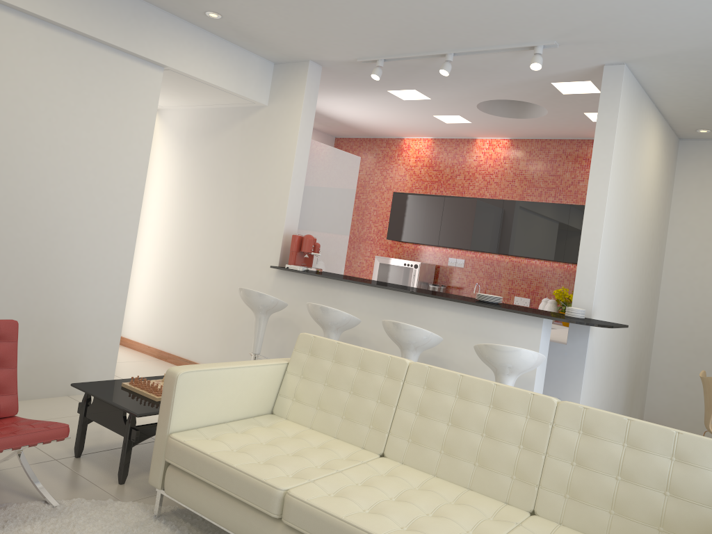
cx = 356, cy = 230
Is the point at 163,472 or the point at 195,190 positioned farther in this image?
the point at 195,190

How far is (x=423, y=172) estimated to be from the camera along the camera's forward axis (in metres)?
8.61

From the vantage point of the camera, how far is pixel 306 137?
5.92 m

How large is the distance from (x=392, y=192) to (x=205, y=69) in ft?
13.0

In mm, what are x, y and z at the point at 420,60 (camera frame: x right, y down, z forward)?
(563, -1493, 5390)

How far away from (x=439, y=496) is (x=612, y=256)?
302 centimetres

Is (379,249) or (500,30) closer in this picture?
(500,30)

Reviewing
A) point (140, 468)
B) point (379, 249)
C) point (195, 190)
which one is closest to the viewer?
point (140, 468)

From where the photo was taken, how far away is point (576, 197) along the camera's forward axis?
24.0 ft

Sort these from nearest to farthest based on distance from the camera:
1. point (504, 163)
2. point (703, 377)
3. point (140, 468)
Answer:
point (140, 468) < point (703, 377) < point (504, 163)

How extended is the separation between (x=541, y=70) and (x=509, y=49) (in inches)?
21.6

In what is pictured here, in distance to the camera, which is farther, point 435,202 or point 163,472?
point 435,202

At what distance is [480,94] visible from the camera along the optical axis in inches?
243

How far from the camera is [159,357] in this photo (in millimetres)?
6640

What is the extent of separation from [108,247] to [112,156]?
74 centimetres

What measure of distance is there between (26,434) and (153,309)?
4055mm

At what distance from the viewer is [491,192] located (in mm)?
7965

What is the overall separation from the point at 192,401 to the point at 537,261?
17.6 feet

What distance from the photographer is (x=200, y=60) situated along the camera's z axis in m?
5.43

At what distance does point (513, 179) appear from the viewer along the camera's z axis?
25.6 ft

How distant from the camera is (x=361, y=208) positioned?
917 cm

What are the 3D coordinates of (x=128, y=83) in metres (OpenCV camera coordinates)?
(-1.85, -1.19, 4.99)

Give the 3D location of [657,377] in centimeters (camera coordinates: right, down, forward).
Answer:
(322, 157, 658)
